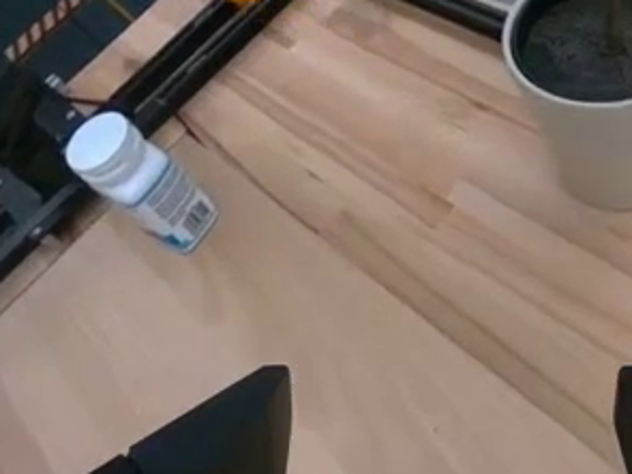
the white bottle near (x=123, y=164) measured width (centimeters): 3.8
